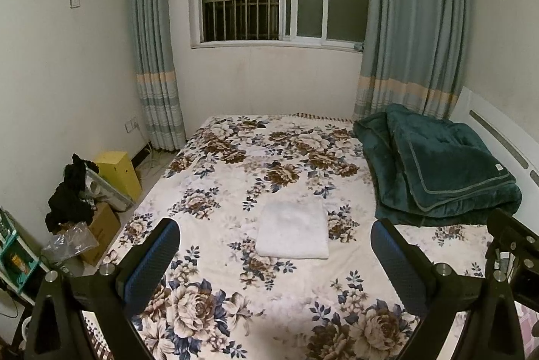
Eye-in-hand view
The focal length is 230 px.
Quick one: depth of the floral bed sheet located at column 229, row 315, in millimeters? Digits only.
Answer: 554
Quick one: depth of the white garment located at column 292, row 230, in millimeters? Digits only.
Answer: 827
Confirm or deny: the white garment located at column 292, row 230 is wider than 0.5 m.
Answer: Nope
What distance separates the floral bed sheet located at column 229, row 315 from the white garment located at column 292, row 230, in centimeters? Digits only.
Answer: 39.1
